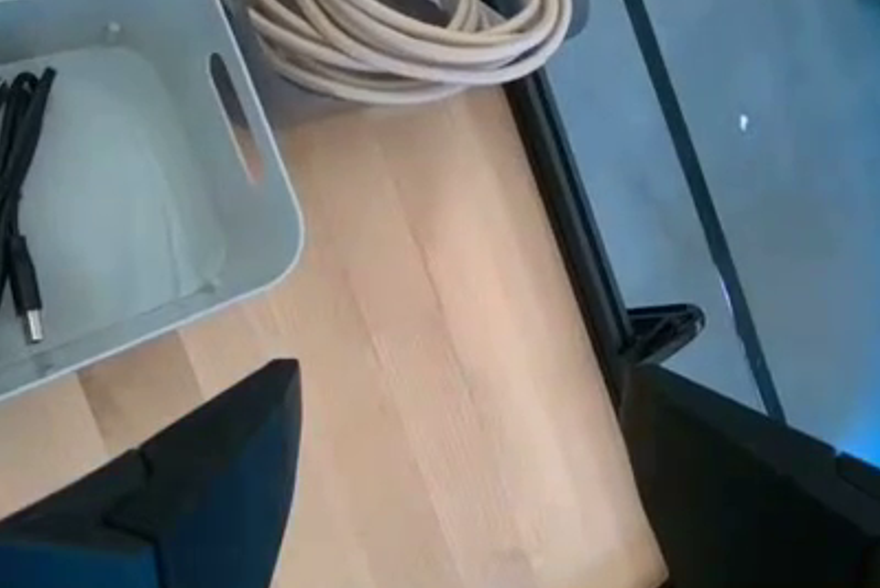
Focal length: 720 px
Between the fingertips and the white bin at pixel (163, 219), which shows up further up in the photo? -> The white bin at pixel (163, 219) is further up in the photo.
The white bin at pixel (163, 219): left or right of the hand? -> Relative to the end effector, the white bin at pixel (163, 219) falls on the left.
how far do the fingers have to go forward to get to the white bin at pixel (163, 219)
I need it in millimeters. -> The approach depth from the fingertips to the white bin at pixel (163, 219) is about 231 millimetres.
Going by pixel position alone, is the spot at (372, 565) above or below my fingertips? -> The spot at (372, 565) appears below the fingertips in the camera image.
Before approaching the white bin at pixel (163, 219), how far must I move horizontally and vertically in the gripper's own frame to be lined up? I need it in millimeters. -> The alignment correction needed for the white bin at pixel (163, 219) in the tool frame is 122 millimetres left and 40 millimetres down.
